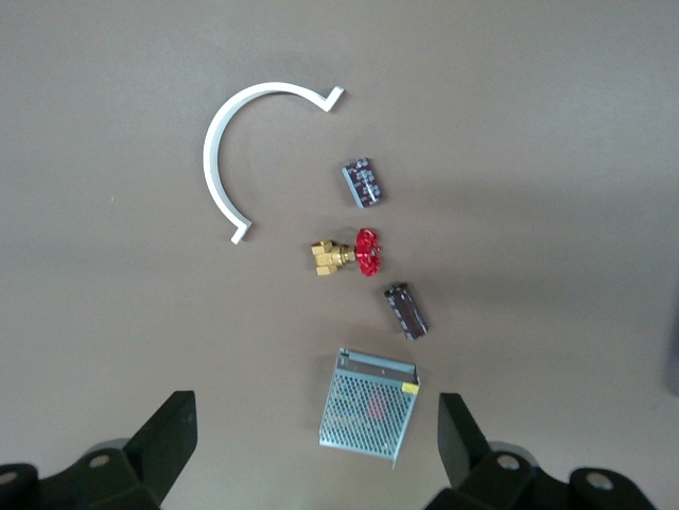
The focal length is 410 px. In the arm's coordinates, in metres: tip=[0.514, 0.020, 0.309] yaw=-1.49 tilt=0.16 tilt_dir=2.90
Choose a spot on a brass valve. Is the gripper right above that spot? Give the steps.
Brass valve: pixel (331, 255)
Going straight down, the gripper lands at: (347, 251)
Offset right in the image ≈ -0.016 m
Offset up in the image ≈ -0.005 m
Image right, in the arm's axes = (cos(yaw), sin(yaw)) = (cos(-1.49), sin(-1.49)) = (0.081, -0.997)
Image up, in the arm's axes = (-sin(yaw), cos(yaw)) = (0.997, 0.081)
Move = offset right · image right + offset up · image up = -0.016 · (0.081, -0.997) + (-0.005) · (0.997, 0.081) = (-0.006, 0.016) m
New position = tip + move = (0.514, 0.020) + (-0.006, 0.016) = (0.508, 0.036) m
Distance to move = √((-0.006)² + 0.016²) = 0.017 m
Lined up (within 0.02 m)? 0.017 < 0.02, so yes
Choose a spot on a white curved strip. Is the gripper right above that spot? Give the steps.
White curved strip: pixel (210, 149)
Going straight down, the gripper lands at: (347, 251)
Offset right in the image ≈ -0.141 m
Offset up in the image ≈ 0.112 m
Image right, in the arm's axes = (cos(yaw), sin(yaw)) = (cos(-1.49), sin(-1.49)) = (0.081, -0.997)
Image up, in the arm's axes = (-sin(yaw), cos(yaw)) = (0.997, 0.081)
Move = offset right · image right + offset up · image up = -0.141 · (0.081, -0.997) + 0.112 · (0.997, 0.081) = (0.100, 0.150) m
New position = tip + move = (0.514, 0.020) + (0.100, 0.150) = (0.614, 0.170) m
Distance to move = √(0.100² + 0.150²) = 0.180 m
Lined up (within 0.02 m)? 0.180 ≥ 0.02, so no
